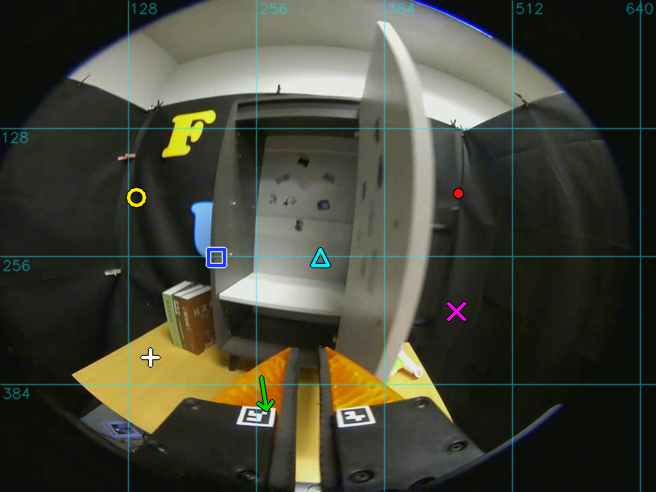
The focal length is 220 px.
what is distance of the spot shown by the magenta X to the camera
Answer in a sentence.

I'd say 961 mm.

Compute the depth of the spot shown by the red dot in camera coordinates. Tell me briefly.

Around 972 mm.

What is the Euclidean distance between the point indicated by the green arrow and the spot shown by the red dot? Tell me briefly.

approx 1205 mm

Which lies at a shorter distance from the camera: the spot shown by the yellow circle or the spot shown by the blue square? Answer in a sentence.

It looks like the spot shown by the blue square is nearer.

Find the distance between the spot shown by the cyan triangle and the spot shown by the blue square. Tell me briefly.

About 373 mm apart.

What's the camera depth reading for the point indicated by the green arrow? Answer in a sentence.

It's about 62 mm away.

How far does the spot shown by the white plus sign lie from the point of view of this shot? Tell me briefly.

475 mm, roughly.

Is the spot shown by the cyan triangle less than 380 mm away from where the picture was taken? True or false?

false

